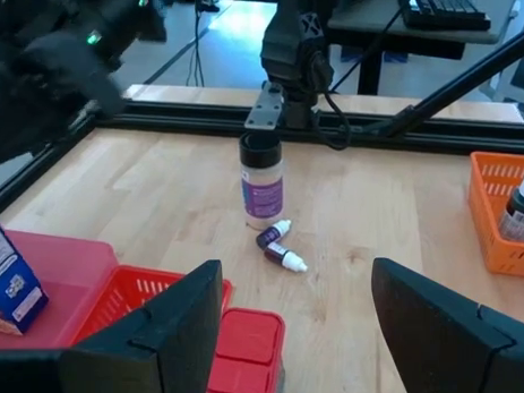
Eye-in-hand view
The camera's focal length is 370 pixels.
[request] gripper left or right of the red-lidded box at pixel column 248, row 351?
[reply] right
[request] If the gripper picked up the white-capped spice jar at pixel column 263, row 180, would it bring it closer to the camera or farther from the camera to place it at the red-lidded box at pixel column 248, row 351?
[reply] closer
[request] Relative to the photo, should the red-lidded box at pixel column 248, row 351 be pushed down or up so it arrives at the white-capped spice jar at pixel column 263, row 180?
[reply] up
